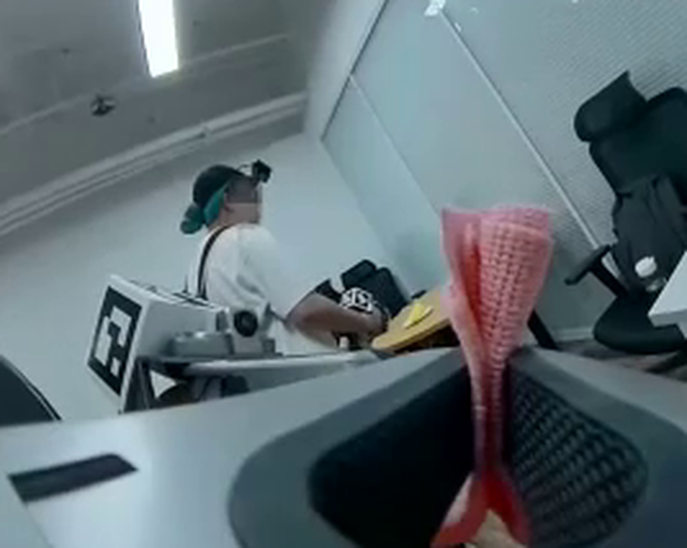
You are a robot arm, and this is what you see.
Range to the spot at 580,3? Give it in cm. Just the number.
105
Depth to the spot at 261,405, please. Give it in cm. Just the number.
9
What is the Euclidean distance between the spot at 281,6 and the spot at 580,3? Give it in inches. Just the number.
120
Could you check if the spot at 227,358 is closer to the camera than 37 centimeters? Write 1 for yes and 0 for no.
1
